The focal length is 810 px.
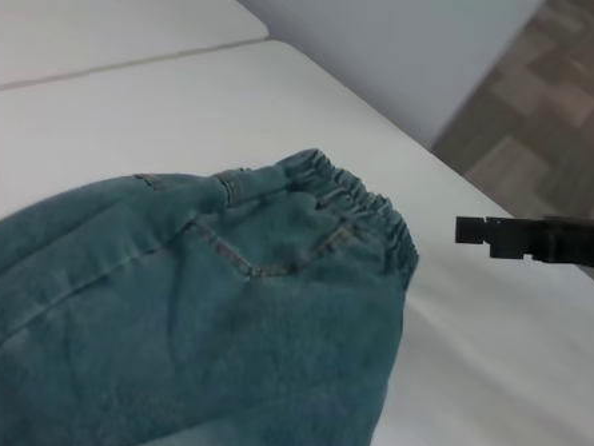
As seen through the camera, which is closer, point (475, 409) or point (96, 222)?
point (96, 222)

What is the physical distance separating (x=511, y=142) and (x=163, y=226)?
2.753m

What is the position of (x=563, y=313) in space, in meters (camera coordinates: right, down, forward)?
(0.216, 0.073, 0.683)

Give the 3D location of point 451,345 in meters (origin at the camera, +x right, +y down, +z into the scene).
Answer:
(0.103, 0.082, 0.555)

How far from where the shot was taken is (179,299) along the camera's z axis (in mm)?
434

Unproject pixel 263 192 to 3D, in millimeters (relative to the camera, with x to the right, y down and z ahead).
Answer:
(-23, -20, 549)

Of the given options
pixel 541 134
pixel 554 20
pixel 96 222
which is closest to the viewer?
pixel 96 222

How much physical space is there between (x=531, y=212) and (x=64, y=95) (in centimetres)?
228.7

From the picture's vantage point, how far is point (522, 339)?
2.012ft

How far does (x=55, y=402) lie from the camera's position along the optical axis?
0.347 meters

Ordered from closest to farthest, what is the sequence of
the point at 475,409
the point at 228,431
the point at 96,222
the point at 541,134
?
the point at 228,431 → the point at 96,222 → the point at 475,409 → the point at 541,134

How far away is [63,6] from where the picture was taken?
636 millimetres

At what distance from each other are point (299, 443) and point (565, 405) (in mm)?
252

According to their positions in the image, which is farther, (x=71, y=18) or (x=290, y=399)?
(x=71, y=18)

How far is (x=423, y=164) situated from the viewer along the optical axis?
0.772 m

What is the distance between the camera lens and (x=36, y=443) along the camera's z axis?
0.328 metres

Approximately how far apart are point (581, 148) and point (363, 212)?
3041 mm

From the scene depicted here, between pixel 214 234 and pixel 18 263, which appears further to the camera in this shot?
pixel 214 234

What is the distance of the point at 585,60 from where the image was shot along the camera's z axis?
4.755 m

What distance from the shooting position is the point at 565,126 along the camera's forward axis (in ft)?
11.651

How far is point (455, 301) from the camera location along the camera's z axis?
1.986ft

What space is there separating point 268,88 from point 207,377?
374mm

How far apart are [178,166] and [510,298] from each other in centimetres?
28.7
